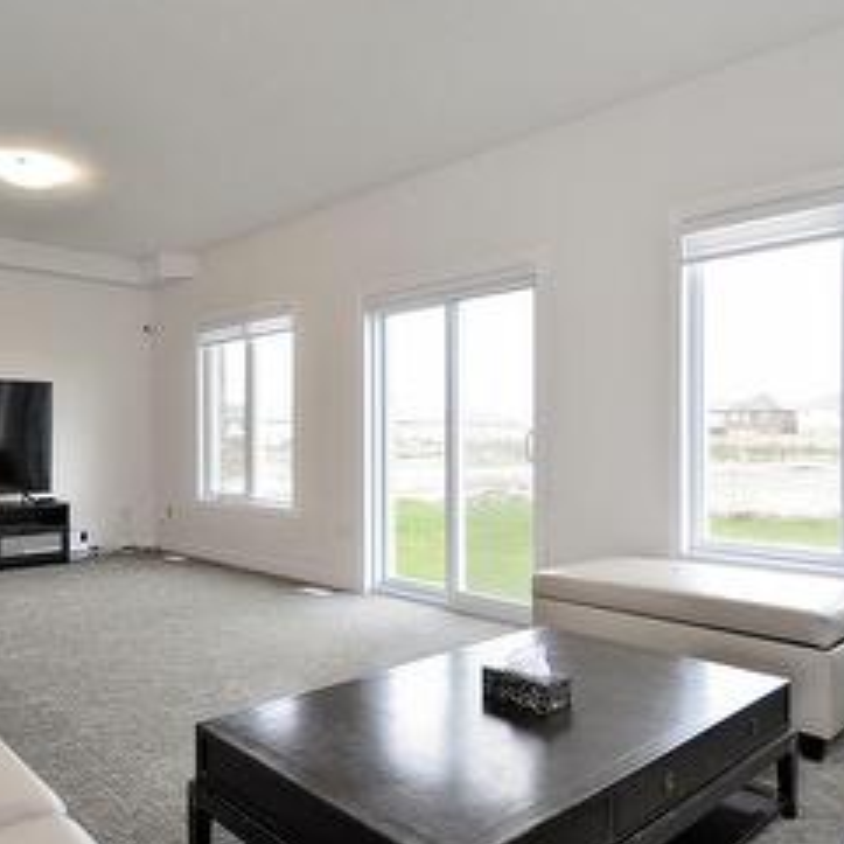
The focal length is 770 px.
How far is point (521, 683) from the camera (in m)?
1.85
